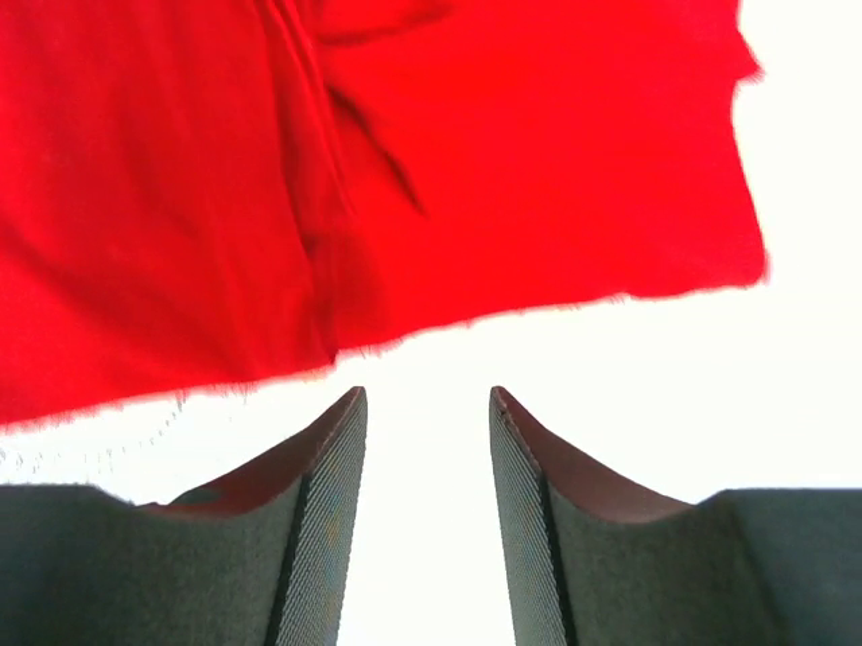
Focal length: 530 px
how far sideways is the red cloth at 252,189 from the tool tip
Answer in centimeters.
Left 6.1 cm
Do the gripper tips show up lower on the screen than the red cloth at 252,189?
Yes
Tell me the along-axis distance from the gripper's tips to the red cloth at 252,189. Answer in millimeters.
72 mm
